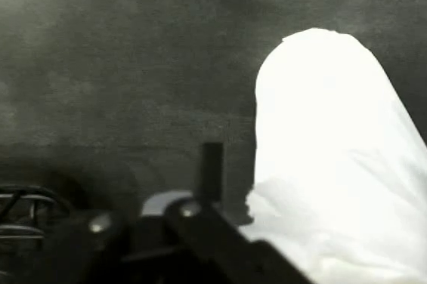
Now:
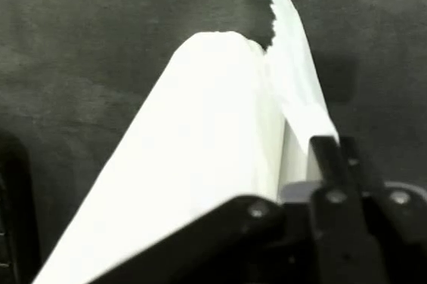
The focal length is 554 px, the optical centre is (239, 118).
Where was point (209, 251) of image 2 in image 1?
on the gripper
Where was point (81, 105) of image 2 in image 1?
[147, 128]
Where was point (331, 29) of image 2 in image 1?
[405, 23]
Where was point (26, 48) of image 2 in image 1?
[87, 75]
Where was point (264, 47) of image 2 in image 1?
hidden
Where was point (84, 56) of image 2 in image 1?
[148, 76]
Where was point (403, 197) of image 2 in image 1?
on the gripper
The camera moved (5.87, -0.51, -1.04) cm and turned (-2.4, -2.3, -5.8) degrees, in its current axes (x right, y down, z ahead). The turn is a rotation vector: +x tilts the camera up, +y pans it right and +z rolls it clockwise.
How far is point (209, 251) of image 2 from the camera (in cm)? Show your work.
Same point in image 1: it moves with the camera, so can't triangulate
Estimated depth ≈ 10.5 cm
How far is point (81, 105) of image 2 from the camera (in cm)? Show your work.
Same point in image 1: (147, 128)
Lens distortion: small
With the camera's turn undone = (147, 128) rotated by (2.4, 2.3, 5.8) degrees = (170, 97)
Disparity in x = 170 − 81 = 89 px
Pixels from centre = 170 − 239 = -69 px
Depth = (focal length × move right − pixels from centre × move ahead) / disparity = (554 × 5.87 − (-69) × (-1.04)) / 89 = (3251.98 − 71.76) / 89 = 3180.22 / 89 = 35.7 cm
